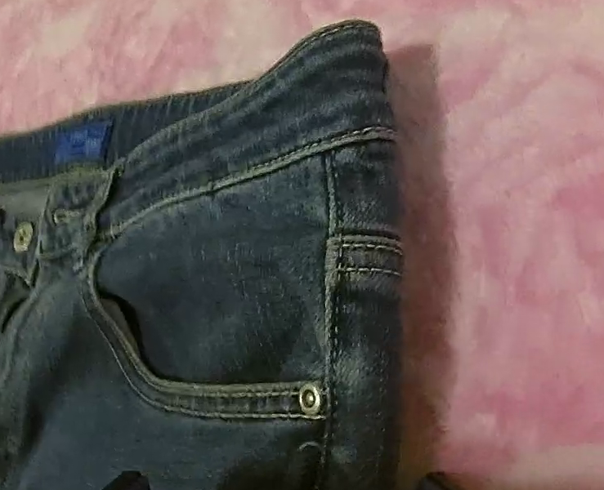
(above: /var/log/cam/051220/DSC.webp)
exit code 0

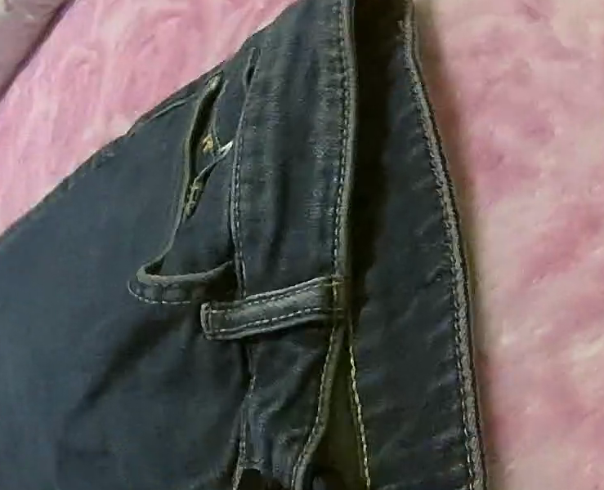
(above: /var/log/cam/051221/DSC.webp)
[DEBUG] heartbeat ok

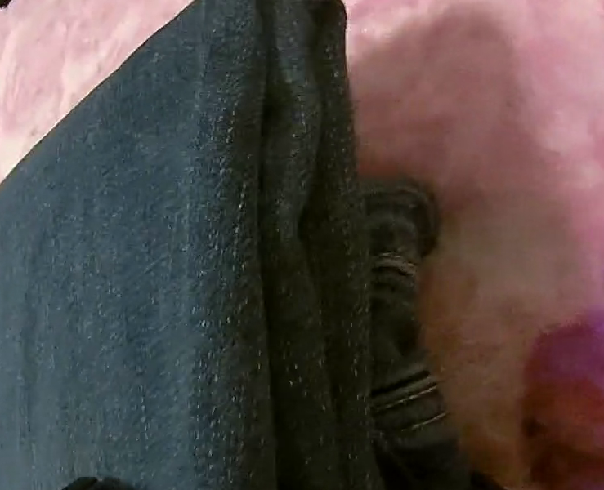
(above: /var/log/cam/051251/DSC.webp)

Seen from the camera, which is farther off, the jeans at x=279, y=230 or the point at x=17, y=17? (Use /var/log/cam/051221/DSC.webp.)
the point at x=17, y=17
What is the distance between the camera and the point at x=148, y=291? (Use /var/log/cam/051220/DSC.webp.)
0.212 m
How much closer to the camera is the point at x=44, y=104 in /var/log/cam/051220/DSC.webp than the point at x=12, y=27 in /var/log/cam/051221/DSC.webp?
0.255 m
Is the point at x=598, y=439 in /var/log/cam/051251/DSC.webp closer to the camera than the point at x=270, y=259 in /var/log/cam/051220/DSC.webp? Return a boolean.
true
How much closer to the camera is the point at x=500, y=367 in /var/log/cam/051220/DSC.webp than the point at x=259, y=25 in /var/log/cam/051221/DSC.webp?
0.149 m
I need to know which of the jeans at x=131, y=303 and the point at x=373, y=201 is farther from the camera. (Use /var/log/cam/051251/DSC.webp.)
the point at x=373, y=201
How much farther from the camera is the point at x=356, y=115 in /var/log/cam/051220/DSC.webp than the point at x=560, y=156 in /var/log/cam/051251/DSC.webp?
0.038 m
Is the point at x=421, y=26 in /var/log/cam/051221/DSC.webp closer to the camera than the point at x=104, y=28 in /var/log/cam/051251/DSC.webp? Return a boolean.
true
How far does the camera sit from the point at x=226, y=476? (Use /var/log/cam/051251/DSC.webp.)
0.081 m
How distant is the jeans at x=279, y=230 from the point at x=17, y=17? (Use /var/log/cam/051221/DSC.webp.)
0.594 m
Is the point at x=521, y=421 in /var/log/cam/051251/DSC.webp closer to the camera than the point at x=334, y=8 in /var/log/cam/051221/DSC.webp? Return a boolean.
true
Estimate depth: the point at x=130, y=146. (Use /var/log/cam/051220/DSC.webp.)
0.255 m
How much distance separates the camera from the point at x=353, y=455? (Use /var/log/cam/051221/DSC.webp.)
0.137 m
